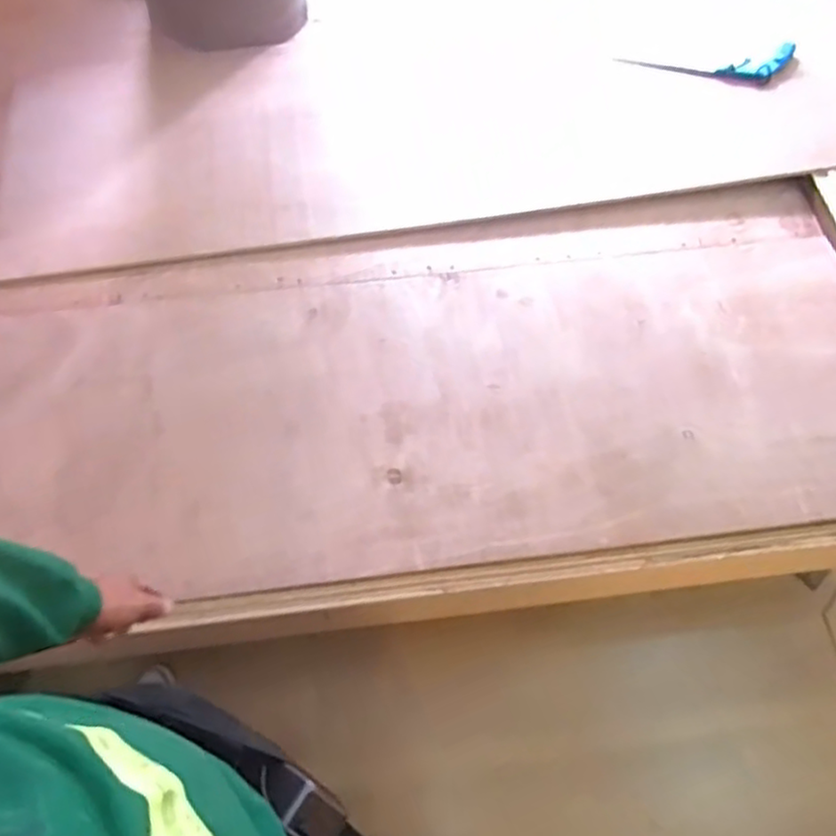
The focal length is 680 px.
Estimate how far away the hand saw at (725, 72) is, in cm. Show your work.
Endpoints: (617, 62), (796, 44)
True size ≈ 41.0 cm
Size in pixels = √((796 - 617)² + (62 - 44)²) = 180 px
Distance from the camera = focal length × true size / size in pixels = 680 × 41.0 / 180 = 154.9 cm
